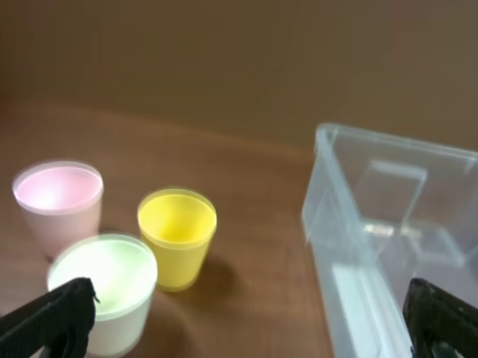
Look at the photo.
- If I nudge the pink cup at pixel (57, 187) horizontally to decrease its separation from the gripper, does it move left or right?
= right
- Wiping the photo from its left edge toward its right edge, which gets reached sooner, the yellow cup at pixel (176, 212) or the pink cup at pixel (57, 187)?
= the pink cup
